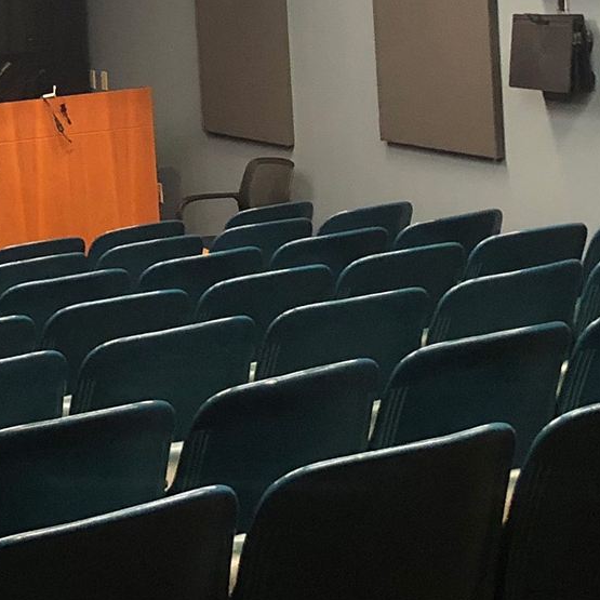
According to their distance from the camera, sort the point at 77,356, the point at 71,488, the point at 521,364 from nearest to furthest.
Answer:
the point at 71,488 < the point at 521,364 < the point at 77,356

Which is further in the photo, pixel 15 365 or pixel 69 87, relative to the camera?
pixel 69 87

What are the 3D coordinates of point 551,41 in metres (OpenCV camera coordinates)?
(1.23, -1.26, 8.30)

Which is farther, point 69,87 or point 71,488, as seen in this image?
point 69,87

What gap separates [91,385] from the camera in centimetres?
425

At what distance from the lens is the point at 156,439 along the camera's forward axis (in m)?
3.19

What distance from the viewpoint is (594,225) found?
27.7ft

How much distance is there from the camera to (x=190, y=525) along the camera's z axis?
2.39 metres

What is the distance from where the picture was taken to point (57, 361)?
414cm

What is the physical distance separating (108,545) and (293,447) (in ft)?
3.93

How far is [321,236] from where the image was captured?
6.92 meters

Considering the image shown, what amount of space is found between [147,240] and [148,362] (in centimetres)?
376

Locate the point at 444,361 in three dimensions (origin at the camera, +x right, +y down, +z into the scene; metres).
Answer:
(0.31, 0.13, 3.65)

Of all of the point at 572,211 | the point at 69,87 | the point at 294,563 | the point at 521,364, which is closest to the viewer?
the point at 294,563

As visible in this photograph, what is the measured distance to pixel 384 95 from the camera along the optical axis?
388 inches

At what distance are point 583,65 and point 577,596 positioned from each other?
5702mm

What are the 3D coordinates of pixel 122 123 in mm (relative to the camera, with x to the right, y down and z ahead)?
(-1057, -1050, 10028)

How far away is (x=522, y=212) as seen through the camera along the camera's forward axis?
8945 millimetres

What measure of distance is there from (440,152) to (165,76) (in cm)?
319

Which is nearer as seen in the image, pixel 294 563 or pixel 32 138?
pixel 294 563

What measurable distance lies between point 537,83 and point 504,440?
594 centimetres

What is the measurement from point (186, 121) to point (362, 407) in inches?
337

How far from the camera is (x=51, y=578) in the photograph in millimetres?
2293
